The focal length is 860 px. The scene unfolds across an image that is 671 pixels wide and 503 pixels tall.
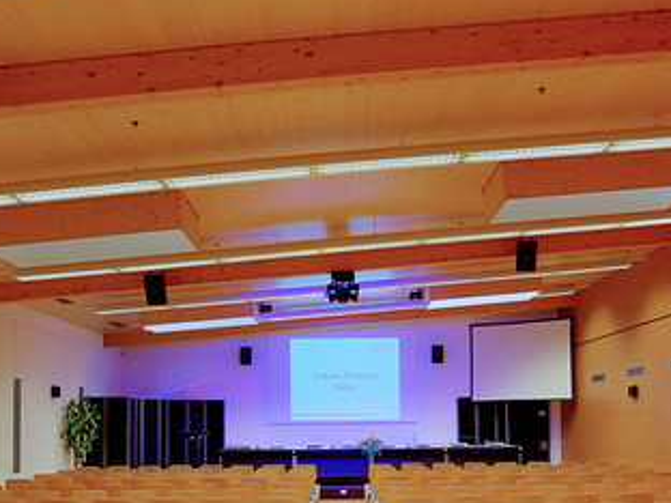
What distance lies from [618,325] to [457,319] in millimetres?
4938

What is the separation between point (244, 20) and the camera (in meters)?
5.60

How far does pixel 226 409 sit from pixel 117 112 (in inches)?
596

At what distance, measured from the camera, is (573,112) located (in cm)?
781

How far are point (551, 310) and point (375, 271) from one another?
767 centimetres

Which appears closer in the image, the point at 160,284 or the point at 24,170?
the point at 24,170

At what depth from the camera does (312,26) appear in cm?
574

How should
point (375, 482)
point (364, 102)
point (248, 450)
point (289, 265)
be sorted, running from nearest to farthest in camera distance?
point (364, 102) < point (375, 482) < point (289, 265) < point (248, 450)

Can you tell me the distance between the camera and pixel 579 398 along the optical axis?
761 inches

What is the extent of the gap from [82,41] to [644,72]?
4.18 metres

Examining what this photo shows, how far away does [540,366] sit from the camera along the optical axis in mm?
19327

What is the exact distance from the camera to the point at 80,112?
7.09 metres

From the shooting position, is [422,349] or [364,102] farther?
[422,349]

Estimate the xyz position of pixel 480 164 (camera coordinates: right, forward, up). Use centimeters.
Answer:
(152, 924, 87)

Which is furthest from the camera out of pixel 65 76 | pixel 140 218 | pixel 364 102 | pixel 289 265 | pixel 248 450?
pixel 248 450

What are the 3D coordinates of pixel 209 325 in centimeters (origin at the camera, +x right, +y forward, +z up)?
(-288, 1972, -175)

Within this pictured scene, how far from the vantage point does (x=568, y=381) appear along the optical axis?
19.3 meters

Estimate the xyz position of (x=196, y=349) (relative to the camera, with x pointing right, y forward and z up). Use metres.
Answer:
(-3.51, 21.71, -2.53)

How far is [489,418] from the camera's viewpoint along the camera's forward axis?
68.3ft

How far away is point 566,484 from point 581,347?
9.56 m

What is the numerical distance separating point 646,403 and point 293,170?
1006 centimetres

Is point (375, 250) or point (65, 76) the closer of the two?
point (65, 76)

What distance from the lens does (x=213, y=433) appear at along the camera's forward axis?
21.1m
